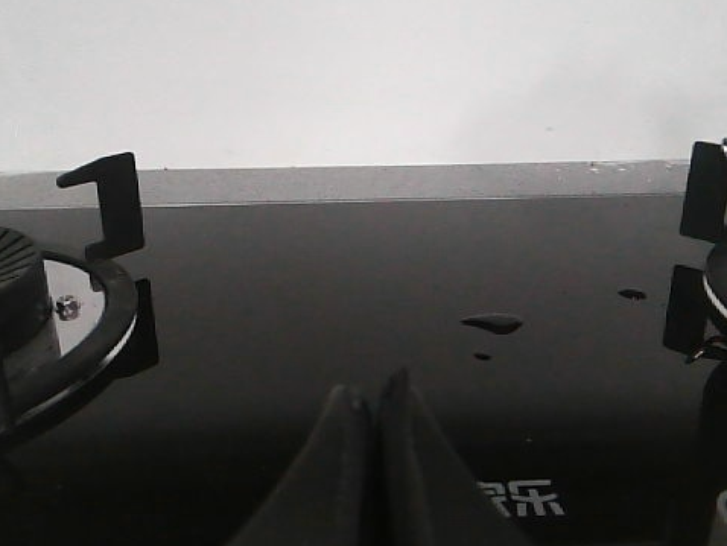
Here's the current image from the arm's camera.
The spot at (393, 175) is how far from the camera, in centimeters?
Roughly 53.1 centimeters
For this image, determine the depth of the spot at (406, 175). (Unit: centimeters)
Roughly 53.1 centimeters
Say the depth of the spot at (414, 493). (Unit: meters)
Roughly 0.085 meters
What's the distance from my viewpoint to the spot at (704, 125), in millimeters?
Roughly 553 millimeters
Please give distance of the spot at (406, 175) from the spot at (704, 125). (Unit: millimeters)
Roughly 228 millimeters
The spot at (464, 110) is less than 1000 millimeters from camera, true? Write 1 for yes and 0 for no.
1
